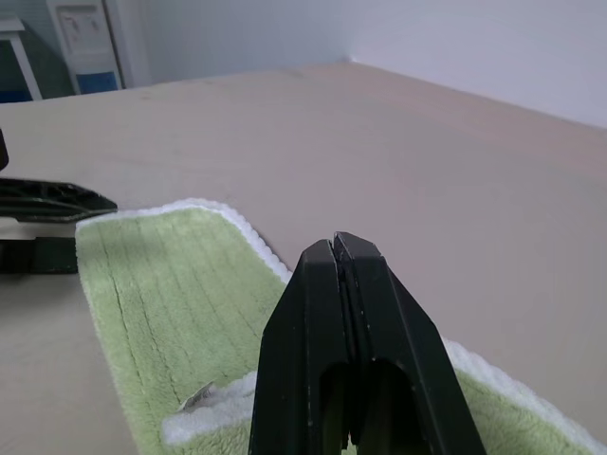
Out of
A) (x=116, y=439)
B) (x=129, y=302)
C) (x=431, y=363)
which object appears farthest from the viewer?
(x=129, y=302)

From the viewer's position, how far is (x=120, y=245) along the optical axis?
0.271 m

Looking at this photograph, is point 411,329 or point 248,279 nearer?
point 411,329

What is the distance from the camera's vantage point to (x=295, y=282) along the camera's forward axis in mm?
76

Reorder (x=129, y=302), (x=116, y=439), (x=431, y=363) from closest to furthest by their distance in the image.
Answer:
(x=431, y=363), (x=116, y=439), (x=129, y=302)

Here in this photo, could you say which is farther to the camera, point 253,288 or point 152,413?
point 253,288

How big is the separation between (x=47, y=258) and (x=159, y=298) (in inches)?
3.76

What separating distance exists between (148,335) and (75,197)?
0.314 ft

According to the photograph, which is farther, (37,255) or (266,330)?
(37,255)

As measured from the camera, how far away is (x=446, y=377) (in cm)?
5.8

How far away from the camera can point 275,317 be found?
2.71 inches

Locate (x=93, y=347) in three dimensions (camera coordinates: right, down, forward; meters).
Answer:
(-0.111, 0.065, 0.201)

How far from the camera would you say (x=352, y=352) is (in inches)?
2.41

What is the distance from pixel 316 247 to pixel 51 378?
0.179m

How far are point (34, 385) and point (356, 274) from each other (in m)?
0.196

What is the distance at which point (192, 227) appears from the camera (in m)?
0.294

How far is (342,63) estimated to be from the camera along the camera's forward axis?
871 millimetres

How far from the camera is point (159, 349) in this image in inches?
7.68

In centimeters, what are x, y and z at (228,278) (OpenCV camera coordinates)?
(-4.6, 3.3, 24.3)

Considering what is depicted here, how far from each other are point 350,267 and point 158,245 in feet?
0.747

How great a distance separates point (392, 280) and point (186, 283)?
19.1 centimetres

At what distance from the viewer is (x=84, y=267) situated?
9.91 inches

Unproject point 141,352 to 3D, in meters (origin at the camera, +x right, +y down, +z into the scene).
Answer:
(-0.082, 0.065, 0.194)
